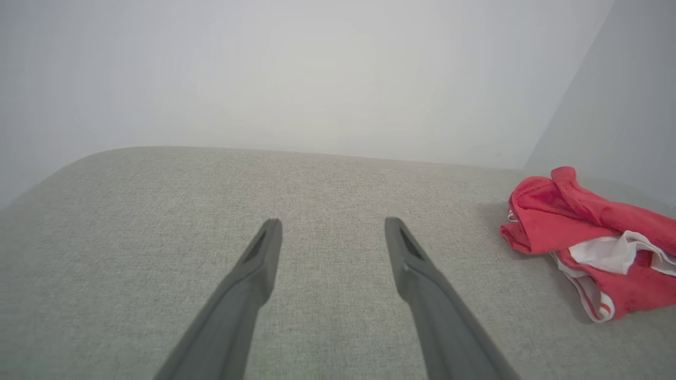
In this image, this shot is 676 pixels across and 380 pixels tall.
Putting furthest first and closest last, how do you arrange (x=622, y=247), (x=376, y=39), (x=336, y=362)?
(x=376, y=39), (x=622, y=247), (x=336, y=362)

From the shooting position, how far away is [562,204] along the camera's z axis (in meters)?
0.267

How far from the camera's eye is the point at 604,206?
0.813ft

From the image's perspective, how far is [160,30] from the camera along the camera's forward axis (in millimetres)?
478

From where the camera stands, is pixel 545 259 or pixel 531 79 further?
pixel 531 79

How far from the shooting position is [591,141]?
75.6cm

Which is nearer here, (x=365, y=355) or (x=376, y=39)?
(x=365, y=355)

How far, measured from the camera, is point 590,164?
0.804m

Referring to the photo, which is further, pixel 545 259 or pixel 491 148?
pixel 491 148

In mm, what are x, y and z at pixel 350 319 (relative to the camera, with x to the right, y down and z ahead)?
(8, 102, 188)

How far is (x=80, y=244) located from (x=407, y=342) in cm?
29.1

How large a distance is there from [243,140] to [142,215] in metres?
0.379

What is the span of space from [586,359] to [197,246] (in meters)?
0.326

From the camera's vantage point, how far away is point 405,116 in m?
0.634

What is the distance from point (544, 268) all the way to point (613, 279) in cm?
5.4

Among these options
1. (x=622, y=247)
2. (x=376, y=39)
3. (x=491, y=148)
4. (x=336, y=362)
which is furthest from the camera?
(x=491, y=148)

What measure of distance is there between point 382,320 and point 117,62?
659mm

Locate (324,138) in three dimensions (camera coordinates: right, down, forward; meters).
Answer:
(-0.037, -0.102, 0.637)

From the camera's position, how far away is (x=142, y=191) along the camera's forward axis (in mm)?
296

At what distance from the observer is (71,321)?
0.165 metres

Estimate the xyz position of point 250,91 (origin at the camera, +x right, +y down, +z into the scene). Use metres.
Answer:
(-0.193, -0.191, 0.559)

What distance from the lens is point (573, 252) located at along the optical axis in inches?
9.69

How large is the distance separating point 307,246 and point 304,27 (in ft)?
1.470
